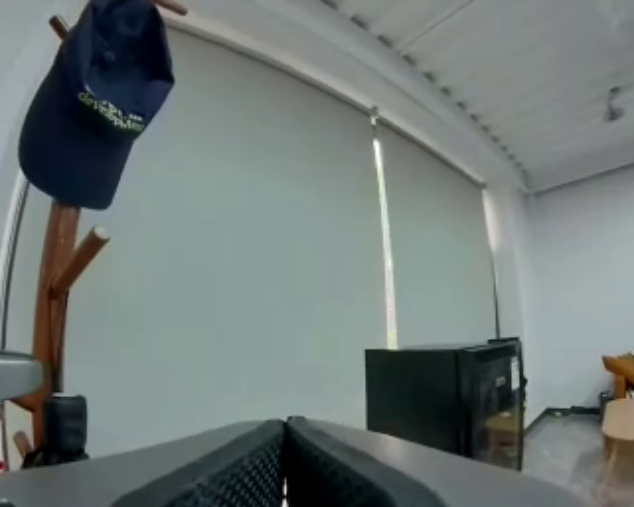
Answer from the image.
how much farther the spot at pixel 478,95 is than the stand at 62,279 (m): 2.0
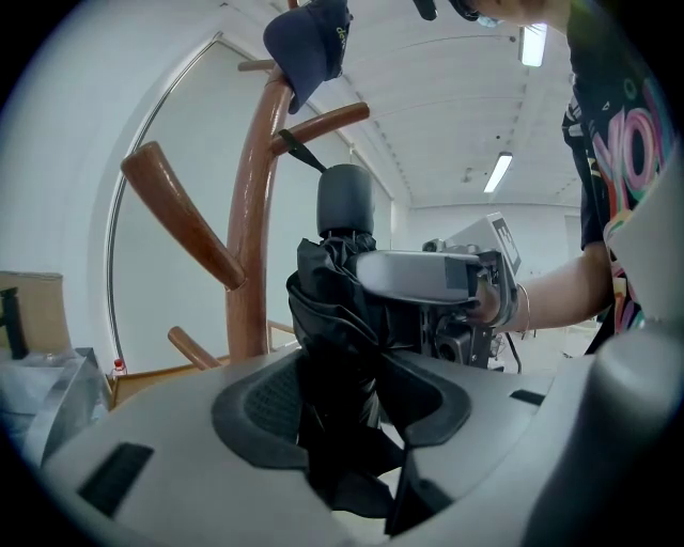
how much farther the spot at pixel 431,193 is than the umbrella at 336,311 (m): 3.2
